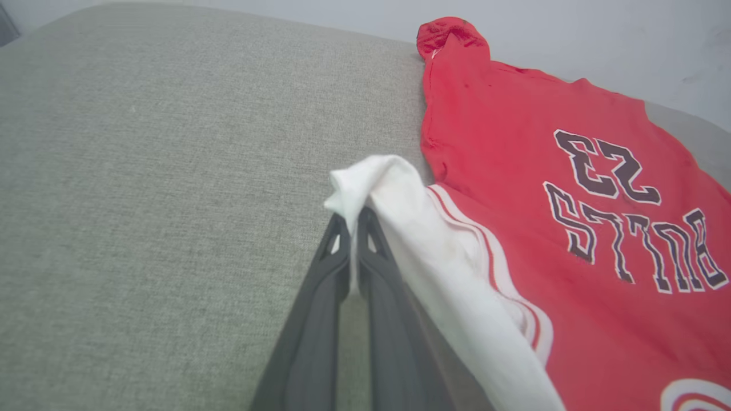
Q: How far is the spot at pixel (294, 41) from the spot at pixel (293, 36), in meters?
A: 0.019
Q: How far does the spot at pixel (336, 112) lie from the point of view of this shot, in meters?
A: 0.230
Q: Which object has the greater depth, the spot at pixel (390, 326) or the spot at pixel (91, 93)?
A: spot at pixel (91, 93)
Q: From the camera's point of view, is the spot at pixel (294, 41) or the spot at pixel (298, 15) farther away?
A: spot at pixel (298, 15)
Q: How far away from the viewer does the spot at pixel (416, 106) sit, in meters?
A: 0.257
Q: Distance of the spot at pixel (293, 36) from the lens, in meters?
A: 0.321
